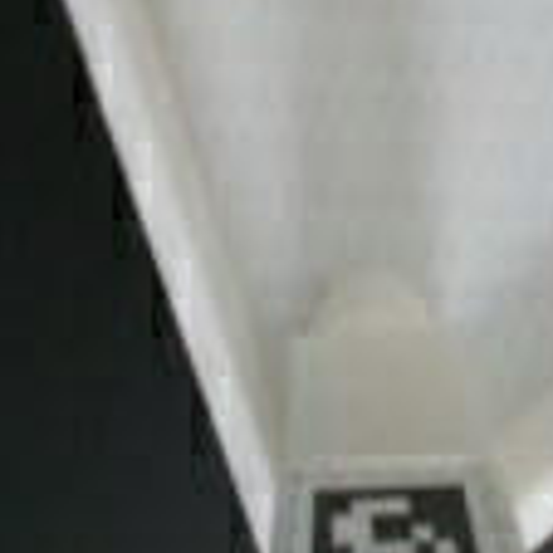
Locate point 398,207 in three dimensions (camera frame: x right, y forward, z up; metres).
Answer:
(0.027, 0.170, 0.009)

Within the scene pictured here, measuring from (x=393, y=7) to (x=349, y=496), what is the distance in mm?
90

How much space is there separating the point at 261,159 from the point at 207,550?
0.054 m

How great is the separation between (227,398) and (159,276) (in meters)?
0.034

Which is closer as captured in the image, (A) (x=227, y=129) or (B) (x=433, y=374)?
(B) (x=433, y=374)

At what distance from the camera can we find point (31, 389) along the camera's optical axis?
18.4 centimetres

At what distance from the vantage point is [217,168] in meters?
0.173

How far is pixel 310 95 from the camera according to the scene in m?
0.170

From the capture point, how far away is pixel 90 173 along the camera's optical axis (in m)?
0.177

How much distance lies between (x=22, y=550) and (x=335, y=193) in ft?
0.291

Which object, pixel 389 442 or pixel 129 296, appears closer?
pixel 389 442

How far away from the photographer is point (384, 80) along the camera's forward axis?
168mm

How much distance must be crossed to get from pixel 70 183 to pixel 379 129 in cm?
6.8

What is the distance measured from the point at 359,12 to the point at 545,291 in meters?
0.054

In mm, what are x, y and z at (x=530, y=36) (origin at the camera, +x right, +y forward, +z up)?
(55, 164, 29)

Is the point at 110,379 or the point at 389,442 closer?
the point at 389,442

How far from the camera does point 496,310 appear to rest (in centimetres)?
17.0

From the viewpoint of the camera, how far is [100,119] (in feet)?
0.576

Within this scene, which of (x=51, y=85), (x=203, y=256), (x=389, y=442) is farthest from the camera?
(x=51, y=85)

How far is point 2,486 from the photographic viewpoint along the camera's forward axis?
0.615ft

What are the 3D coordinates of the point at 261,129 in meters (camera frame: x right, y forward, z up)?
(-0.003, 0.171, 0.018)

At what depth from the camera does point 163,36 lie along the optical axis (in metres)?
0.171

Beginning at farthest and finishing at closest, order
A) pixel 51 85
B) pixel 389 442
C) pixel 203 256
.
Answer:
pixel 51 85
pixel 203 256
pixel 389 442
